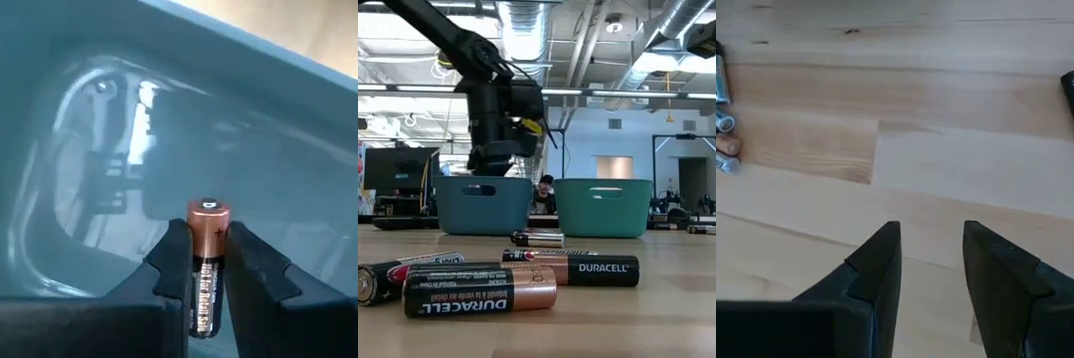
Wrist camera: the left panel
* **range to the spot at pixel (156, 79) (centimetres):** 12.6
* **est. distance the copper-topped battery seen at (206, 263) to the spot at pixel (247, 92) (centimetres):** 6.4
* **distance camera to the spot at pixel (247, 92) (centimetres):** 11.8
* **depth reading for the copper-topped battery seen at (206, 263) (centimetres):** 9.3
